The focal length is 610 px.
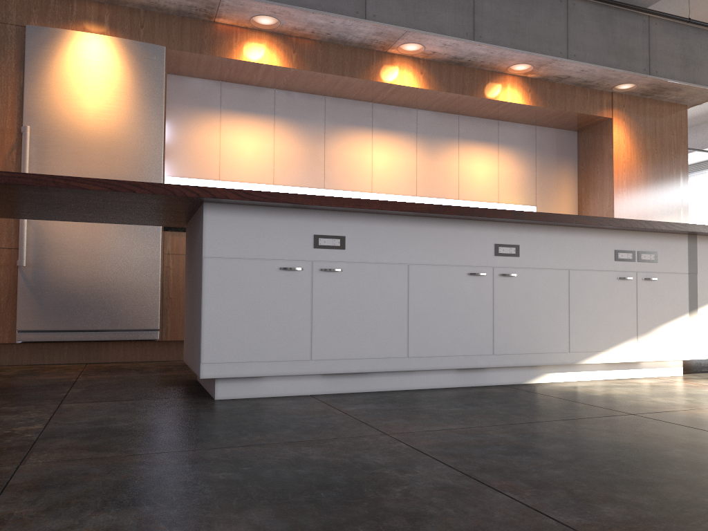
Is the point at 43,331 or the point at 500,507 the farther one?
the point at 43,331

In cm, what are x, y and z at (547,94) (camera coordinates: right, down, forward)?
(169, -186, 618)

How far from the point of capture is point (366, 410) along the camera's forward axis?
2588mm

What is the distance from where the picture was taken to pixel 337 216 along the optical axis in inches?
120

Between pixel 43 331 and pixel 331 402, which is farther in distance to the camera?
pixel 43 331

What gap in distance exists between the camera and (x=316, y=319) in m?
2.98

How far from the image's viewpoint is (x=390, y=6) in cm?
499

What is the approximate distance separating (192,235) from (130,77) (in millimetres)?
2077

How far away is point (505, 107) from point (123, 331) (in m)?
4.13

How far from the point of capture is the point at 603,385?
11.3ft

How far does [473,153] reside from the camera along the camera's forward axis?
645 cm

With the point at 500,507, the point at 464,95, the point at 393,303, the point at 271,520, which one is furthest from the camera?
the point at 464,95

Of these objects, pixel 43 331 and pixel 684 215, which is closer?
pixel 43 331

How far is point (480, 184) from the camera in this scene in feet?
21.2

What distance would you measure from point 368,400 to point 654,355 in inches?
78.9

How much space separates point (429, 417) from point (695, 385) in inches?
75.1

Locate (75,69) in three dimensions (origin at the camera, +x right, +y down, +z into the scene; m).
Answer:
(-2.23, -1.53, 4.48)

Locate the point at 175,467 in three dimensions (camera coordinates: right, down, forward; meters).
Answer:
(-0.56, 0.51, 1.67)

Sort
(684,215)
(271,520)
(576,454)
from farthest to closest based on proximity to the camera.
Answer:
(684,215) > (576,454) > (271,520)

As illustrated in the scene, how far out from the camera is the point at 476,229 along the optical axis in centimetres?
334

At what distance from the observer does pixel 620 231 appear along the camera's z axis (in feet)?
12.2

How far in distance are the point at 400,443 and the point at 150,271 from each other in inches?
129

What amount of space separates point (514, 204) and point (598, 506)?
18.1 feet
